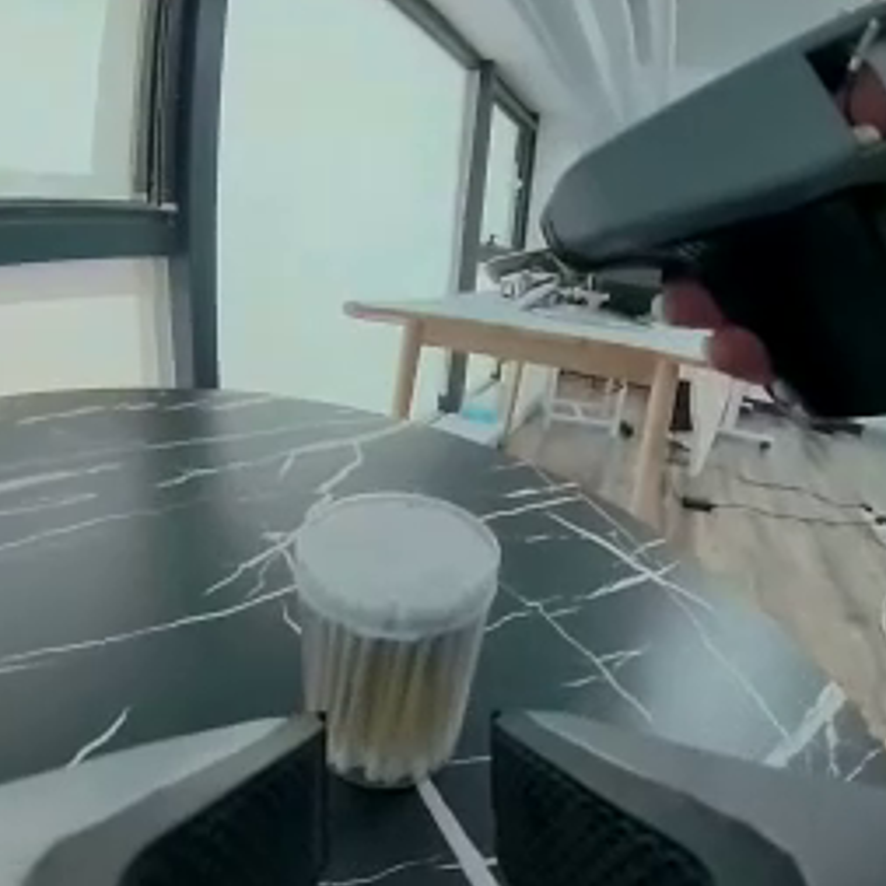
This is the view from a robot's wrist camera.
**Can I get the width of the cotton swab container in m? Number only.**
0.046

